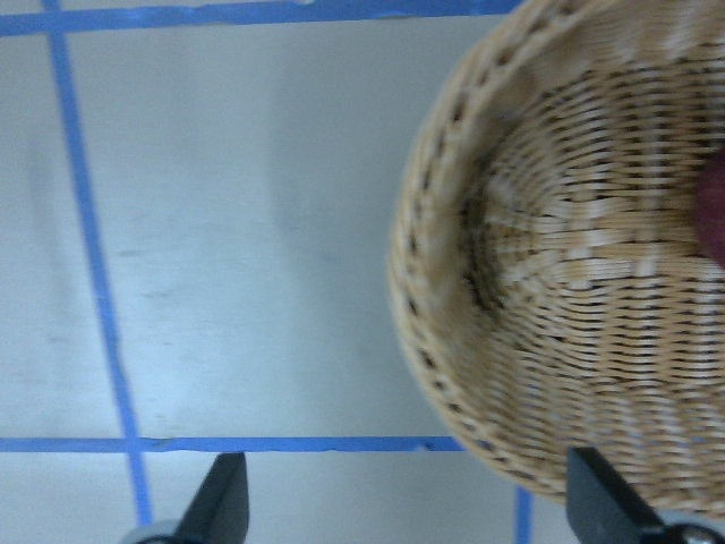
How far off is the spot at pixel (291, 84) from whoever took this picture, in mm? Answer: About 262 mm
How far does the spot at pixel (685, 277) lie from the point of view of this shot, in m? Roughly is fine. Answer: About 0.27 m
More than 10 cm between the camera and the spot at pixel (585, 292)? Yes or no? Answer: Yes
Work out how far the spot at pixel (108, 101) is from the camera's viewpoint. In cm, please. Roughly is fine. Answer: About 27 cm
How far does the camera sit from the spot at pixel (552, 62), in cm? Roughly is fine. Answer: About 23 cm
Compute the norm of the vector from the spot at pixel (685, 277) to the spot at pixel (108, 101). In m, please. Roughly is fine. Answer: About 0.31 m
